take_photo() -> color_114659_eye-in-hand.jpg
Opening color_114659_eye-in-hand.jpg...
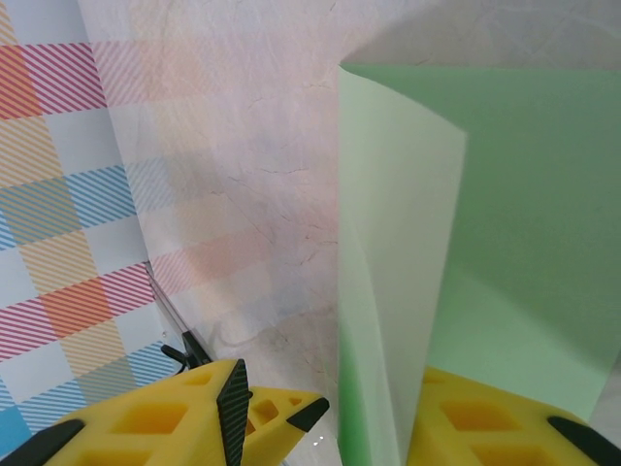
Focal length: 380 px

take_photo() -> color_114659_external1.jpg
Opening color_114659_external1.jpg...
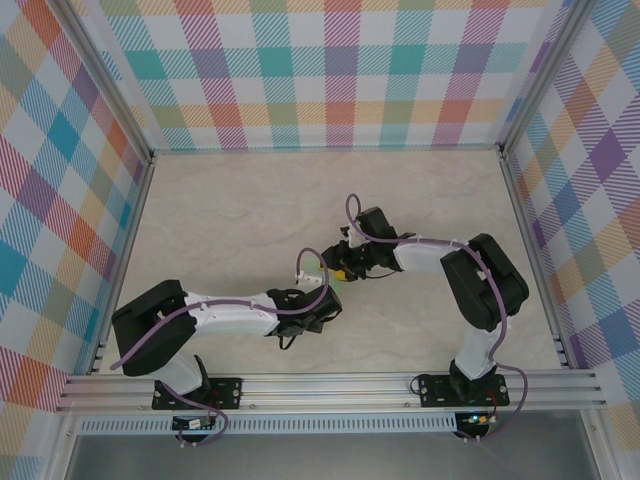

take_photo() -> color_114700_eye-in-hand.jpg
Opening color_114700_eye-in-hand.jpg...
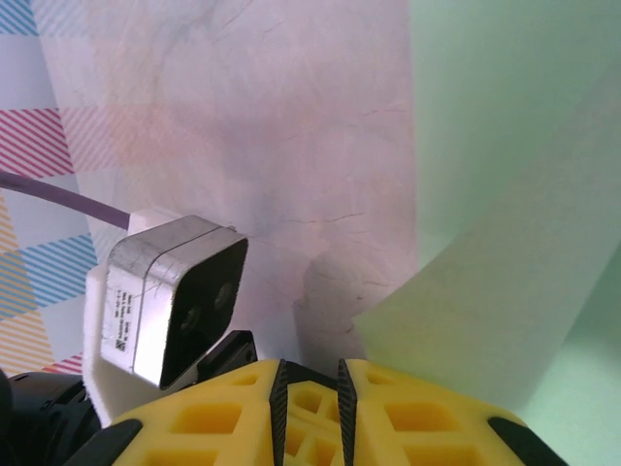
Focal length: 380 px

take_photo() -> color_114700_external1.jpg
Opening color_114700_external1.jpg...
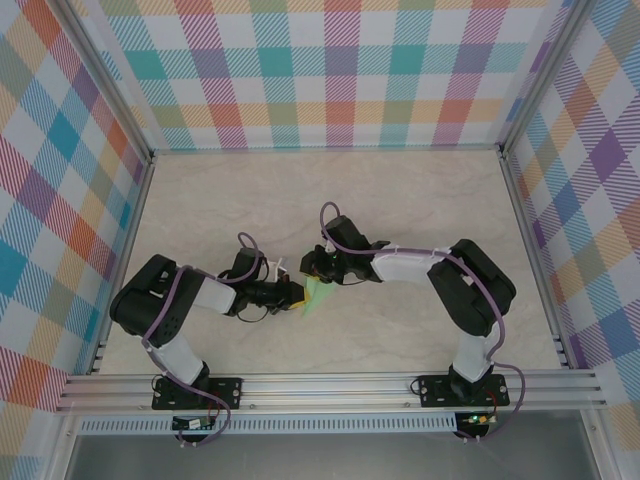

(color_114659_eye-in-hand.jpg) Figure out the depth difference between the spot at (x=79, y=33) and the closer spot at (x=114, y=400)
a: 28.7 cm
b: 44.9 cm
b
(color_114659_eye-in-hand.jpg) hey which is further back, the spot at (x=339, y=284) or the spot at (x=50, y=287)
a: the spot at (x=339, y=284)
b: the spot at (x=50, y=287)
b
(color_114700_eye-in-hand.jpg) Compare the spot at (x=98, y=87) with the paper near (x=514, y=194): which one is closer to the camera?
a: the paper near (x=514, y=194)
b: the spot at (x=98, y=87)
a
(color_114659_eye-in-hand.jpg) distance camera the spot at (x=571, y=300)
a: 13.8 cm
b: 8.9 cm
b
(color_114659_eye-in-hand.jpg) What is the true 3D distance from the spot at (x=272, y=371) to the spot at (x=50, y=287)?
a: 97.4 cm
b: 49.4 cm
b
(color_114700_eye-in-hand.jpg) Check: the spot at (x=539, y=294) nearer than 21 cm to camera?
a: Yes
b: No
a
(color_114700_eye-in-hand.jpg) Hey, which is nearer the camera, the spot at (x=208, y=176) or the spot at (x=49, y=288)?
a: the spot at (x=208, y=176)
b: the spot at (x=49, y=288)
a
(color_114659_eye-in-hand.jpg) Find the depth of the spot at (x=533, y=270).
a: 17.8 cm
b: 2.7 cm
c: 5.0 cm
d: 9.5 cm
d
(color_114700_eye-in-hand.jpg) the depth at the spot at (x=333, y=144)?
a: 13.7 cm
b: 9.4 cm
a
